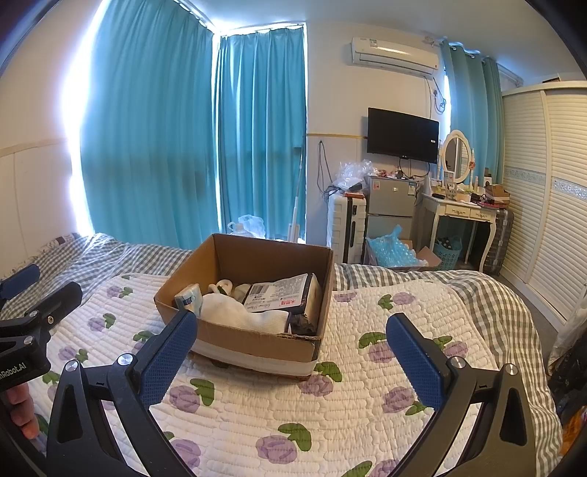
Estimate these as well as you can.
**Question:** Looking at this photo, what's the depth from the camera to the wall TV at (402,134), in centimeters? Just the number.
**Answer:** 170.2

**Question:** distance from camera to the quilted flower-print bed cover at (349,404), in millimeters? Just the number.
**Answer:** 237

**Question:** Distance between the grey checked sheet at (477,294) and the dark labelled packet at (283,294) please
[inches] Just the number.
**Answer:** 13.6

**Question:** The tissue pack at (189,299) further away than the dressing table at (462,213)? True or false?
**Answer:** false

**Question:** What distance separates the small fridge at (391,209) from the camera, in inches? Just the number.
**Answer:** 66.5

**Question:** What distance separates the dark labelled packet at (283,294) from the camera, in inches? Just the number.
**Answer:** 12.6

